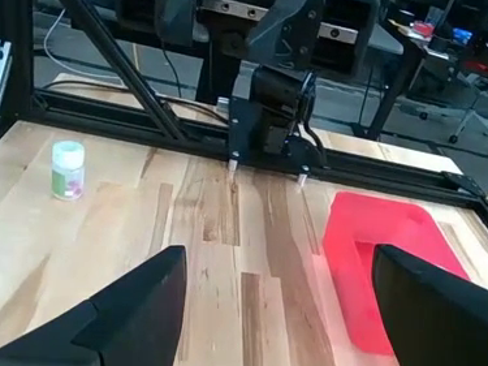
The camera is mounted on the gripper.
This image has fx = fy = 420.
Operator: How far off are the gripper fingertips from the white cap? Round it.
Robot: 39 centimeters.
